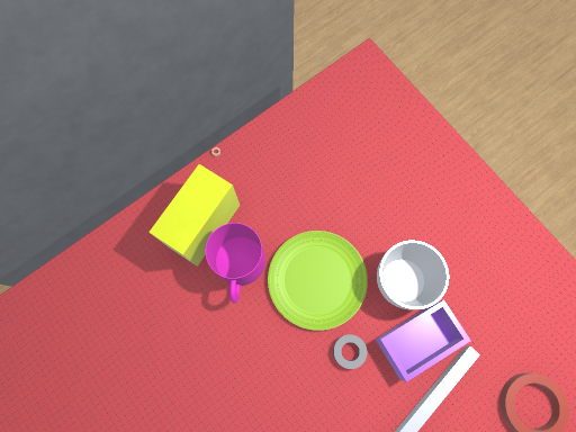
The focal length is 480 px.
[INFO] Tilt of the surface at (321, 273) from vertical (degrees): 90
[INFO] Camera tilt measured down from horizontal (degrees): 75
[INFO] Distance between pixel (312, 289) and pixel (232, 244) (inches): 7
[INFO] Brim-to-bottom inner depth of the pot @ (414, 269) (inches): 3
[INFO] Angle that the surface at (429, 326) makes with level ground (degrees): 0
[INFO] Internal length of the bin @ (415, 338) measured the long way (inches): 4
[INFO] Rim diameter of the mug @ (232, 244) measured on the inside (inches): 4
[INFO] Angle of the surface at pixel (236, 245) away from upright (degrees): 90
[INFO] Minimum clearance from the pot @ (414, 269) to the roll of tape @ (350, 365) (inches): 3
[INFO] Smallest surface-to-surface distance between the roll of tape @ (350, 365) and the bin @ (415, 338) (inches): 1
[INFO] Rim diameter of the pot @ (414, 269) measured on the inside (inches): 4
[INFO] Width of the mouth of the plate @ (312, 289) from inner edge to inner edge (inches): 7
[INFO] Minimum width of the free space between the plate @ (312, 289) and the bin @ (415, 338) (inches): 2
